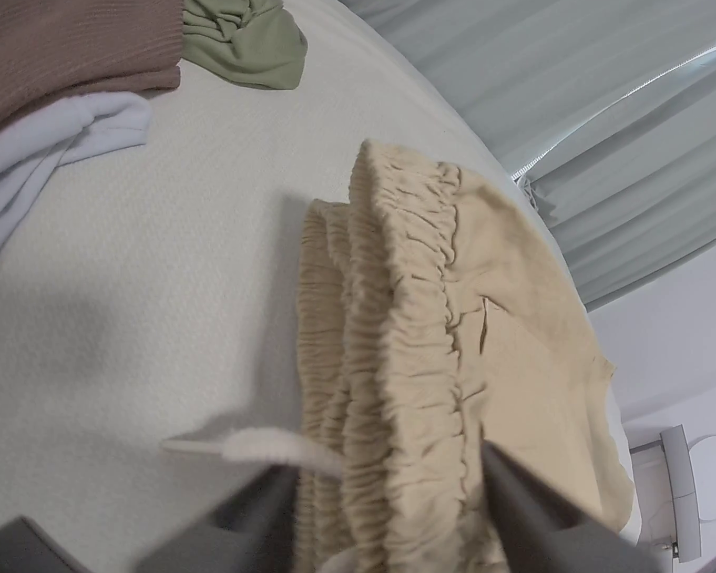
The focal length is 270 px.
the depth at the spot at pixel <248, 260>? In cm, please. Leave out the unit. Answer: 8.8
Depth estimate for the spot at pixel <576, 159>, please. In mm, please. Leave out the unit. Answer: 970
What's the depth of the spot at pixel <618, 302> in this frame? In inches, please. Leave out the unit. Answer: 56.5
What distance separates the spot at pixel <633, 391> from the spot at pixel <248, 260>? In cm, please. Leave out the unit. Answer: 229.1
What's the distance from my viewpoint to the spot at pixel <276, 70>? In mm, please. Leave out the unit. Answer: 132
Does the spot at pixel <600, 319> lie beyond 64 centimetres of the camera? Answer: yes
